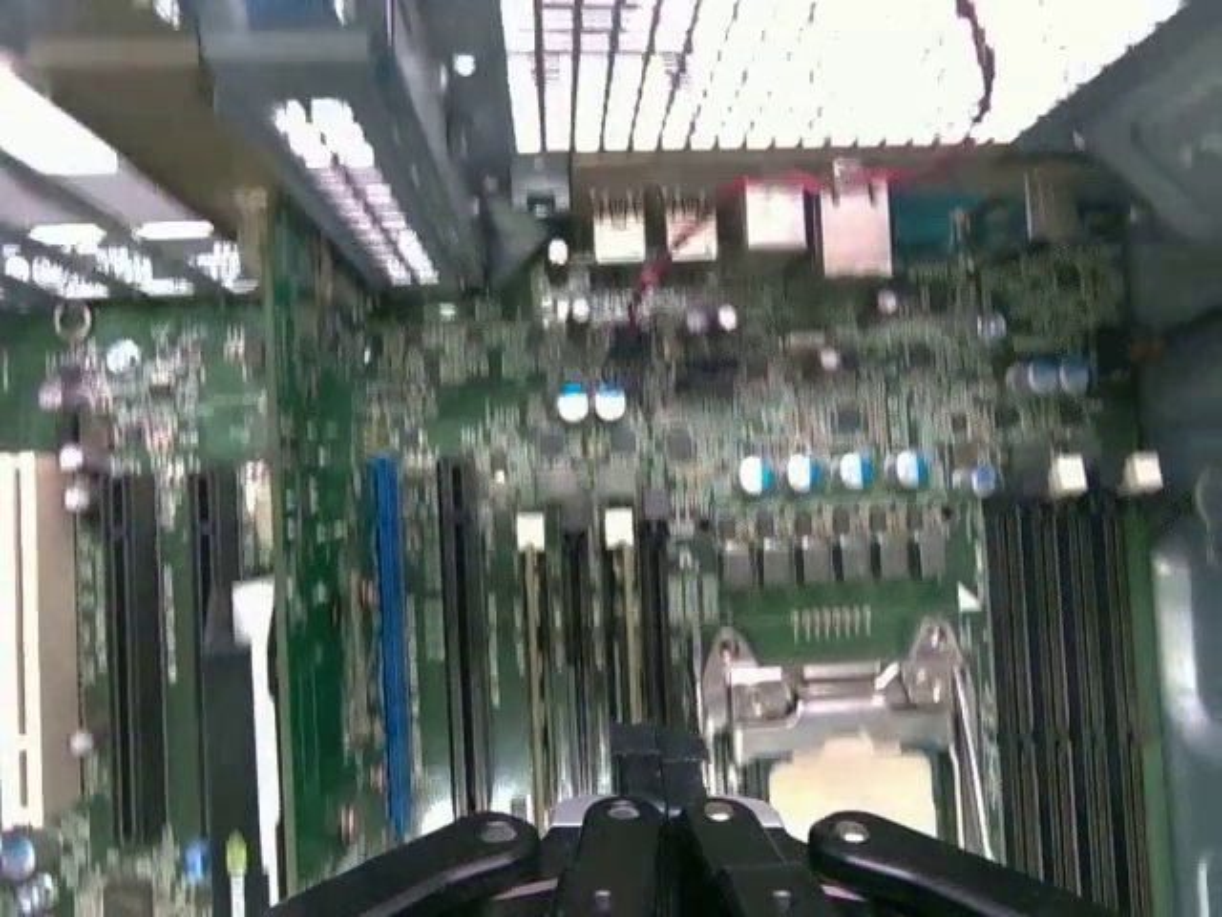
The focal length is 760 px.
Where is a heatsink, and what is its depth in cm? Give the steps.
Pixel: (41, 772)
Opposite edges: (41, 455), (41, 826)
Apparent size = 826 - 455 = 371 px
Physical size ≈ 8.6 cm
Depth = focal length × physical size / apparent size = 760 × 8.6 / 371 = 17.6 cm
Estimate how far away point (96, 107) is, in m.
0.098
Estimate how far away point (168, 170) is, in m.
0.117
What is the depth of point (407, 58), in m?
0.101
